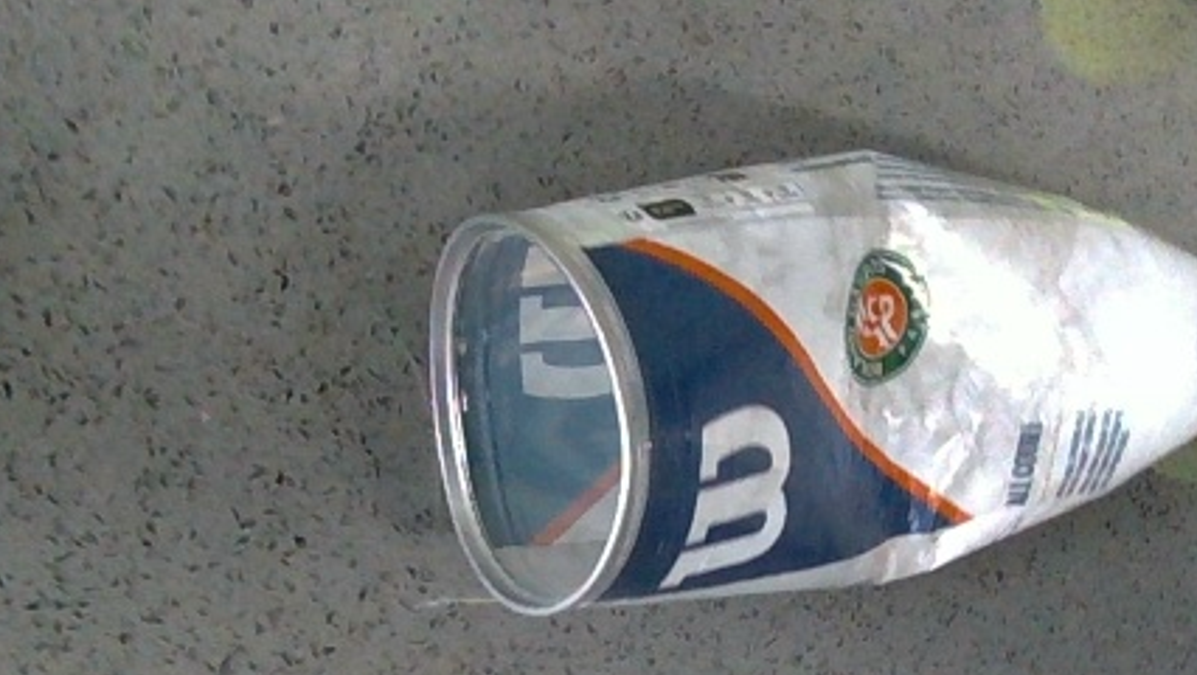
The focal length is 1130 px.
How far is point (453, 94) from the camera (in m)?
0.247
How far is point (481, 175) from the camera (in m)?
0.249
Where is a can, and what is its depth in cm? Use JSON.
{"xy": [830, 369], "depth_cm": 20.5}
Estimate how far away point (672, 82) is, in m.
0.281
